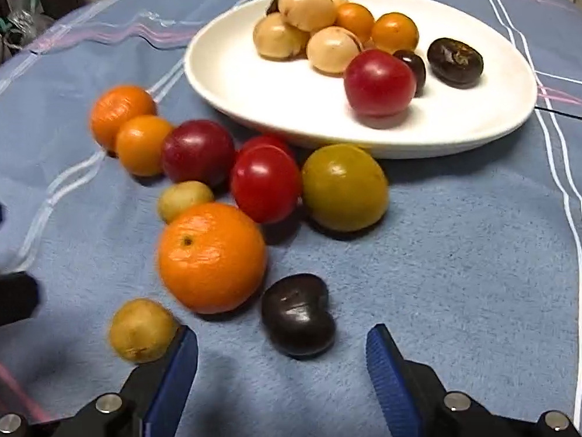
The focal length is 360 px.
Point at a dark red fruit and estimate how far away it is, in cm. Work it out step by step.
Position in the image: (267, 177)
Edge pixels: (250, 151), (283, 219)
Apparent span = √((283 - 250)² + (219 - 151)²) = 76 px
Real span ≈ 3.1 cm
Distance = focal length × real span / apparent span = 360 × 3.1 / 76 = 14.7 cm
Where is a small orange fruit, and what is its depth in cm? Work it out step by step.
Position in the image: (212, 251)
Edge pixels: (173, 294), (252, 220)
Apparent span = √((252 - 173)² + (294 - 220)²) = 108 px
Real span ≈ 4.2 cm
Distance = focal length × real span / apparent span = 360 × 4.2 / 108 = 14.0 cm
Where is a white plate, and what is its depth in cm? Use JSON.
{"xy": [299, 103], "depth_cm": 22.3}
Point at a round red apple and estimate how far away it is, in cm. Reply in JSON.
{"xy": [377, 79], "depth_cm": 17.8}
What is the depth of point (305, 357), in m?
0.135
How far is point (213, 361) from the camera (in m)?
0.136
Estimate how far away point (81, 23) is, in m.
0.417
